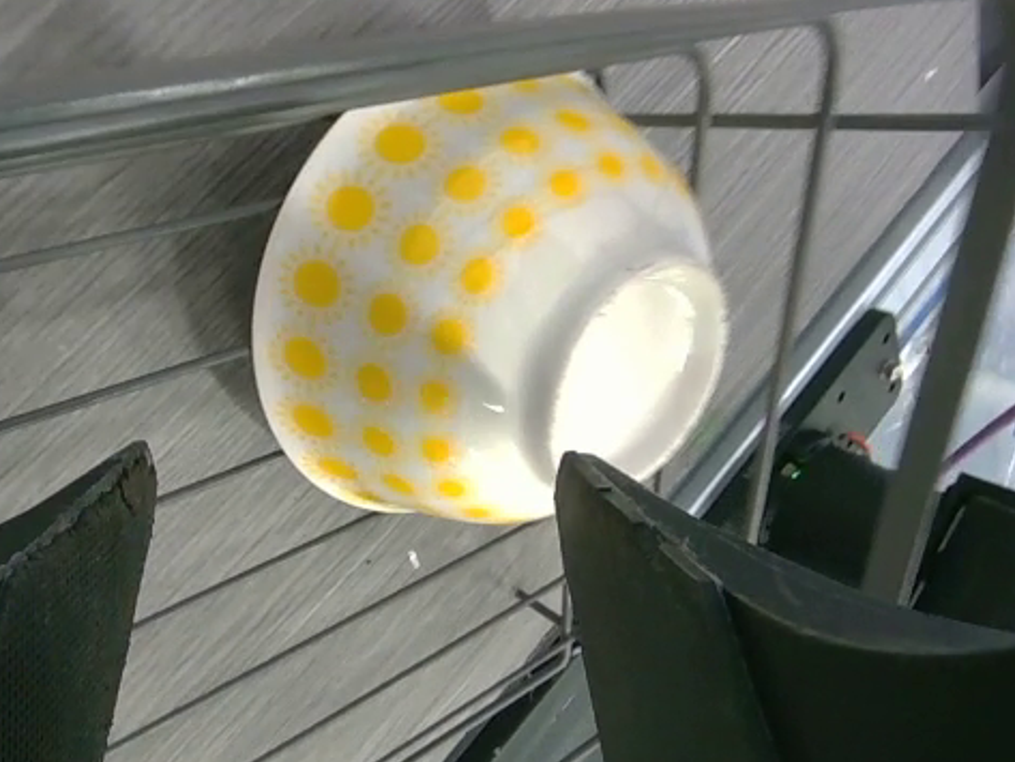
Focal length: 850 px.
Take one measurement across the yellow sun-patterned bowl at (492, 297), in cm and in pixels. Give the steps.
Physical span ~ 9.5 cm
Edges: (253, 349), (709, 267)
Apparent span = sqrt((709 - 253)**2 + (349 - 267)**2) = 463 px
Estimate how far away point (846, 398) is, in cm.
41.1
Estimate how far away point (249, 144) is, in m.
0.190
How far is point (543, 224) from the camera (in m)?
0.156
